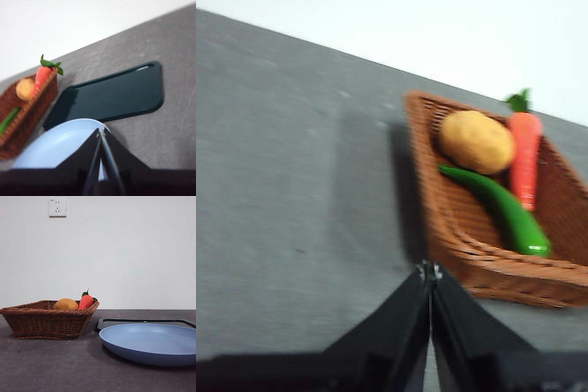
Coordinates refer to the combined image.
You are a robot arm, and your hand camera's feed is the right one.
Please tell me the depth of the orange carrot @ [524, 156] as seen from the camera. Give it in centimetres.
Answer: 44.7 cm.
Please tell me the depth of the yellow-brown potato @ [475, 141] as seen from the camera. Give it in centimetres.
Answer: 44.1 cm.
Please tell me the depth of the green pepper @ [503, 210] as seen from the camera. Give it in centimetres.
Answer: 37.1 cm.
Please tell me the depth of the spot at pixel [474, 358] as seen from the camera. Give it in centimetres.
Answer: 7.1 cm.
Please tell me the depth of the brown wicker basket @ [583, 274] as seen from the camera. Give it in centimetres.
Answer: 26.7 cm.
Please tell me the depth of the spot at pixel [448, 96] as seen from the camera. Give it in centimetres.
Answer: 72.7 cm.
